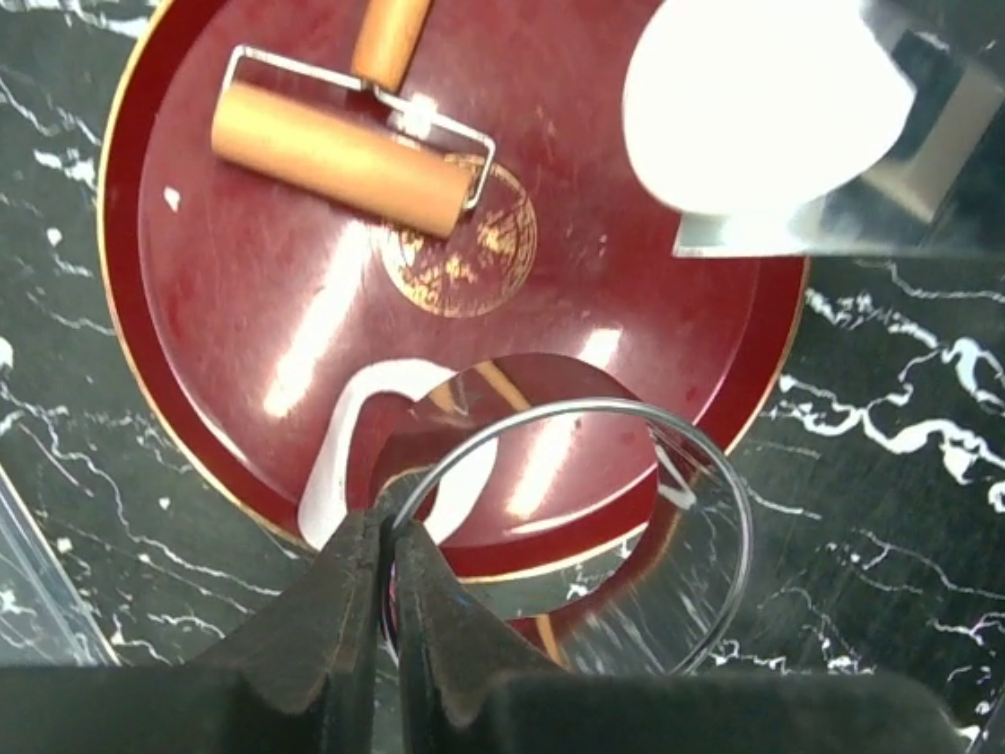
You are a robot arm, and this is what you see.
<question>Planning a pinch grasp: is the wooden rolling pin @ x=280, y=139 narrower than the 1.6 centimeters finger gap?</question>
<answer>No</answer>
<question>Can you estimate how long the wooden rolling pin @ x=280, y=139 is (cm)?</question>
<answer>10.4</answer>
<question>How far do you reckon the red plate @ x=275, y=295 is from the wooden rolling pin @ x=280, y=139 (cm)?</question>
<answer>6.6</answer>
